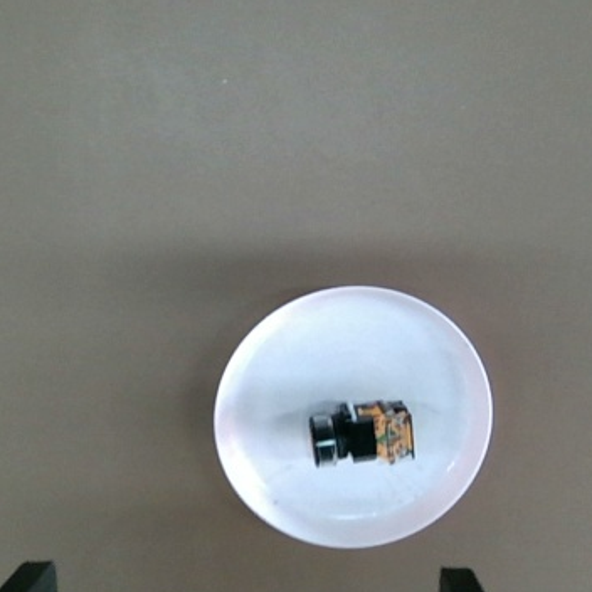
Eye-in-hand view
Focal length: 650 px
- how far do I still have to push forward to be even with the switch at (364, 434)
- 10.2 in forward.
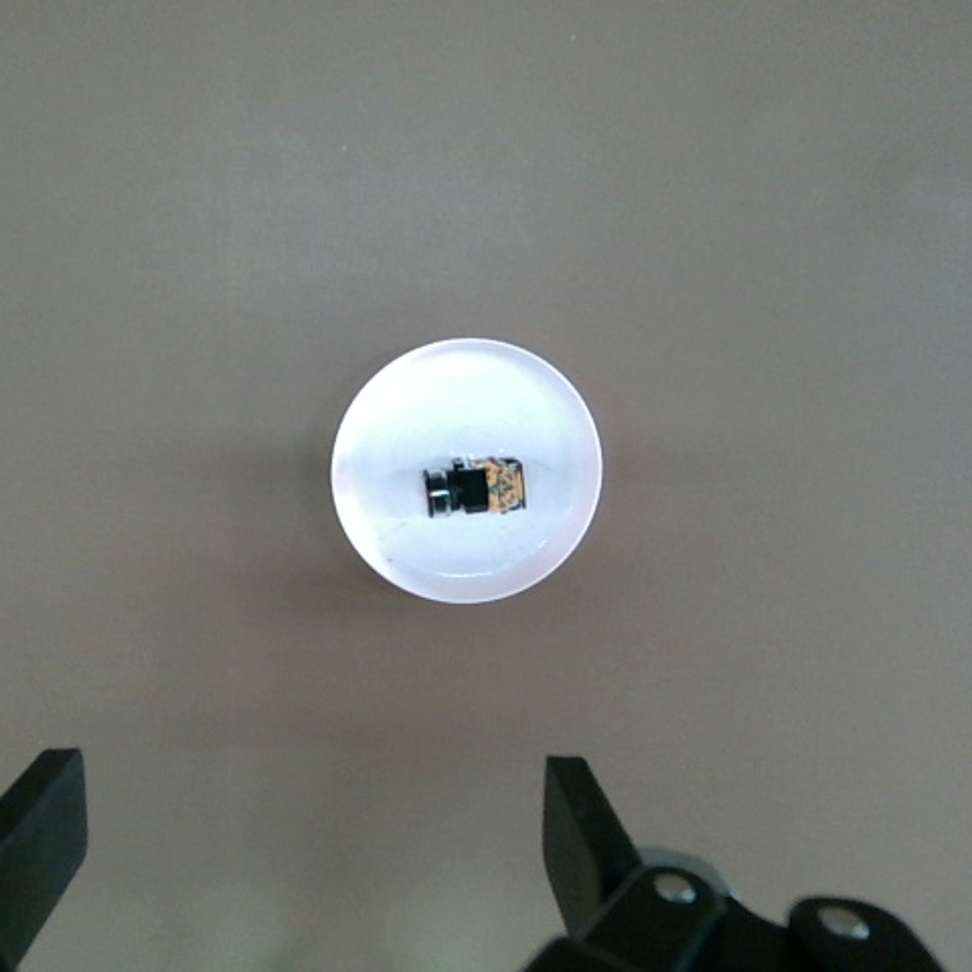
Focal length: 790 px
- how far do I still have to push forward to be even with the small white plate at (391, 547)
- 15.8 in forward.
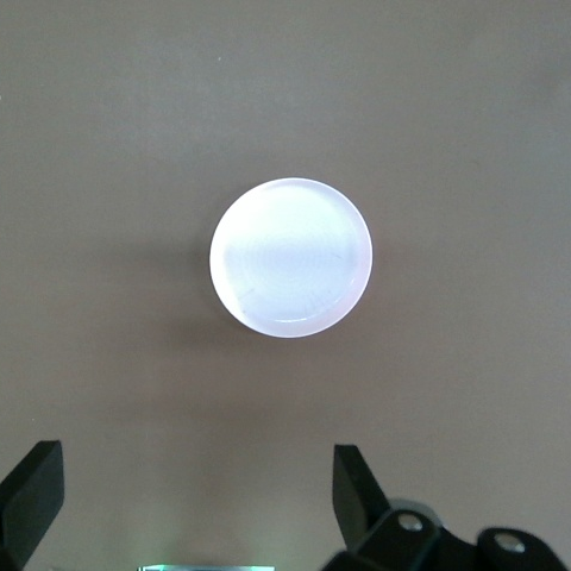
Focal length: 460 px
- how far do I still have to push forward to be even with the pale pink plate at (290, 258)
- 15.2 in forward.
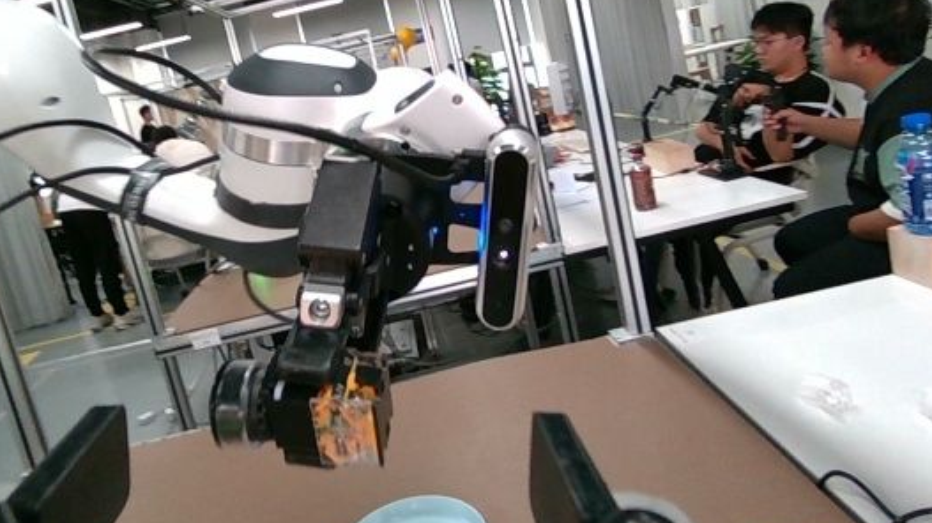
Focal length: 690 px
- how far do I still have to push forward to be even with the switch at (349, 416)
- 8.4 in forward.
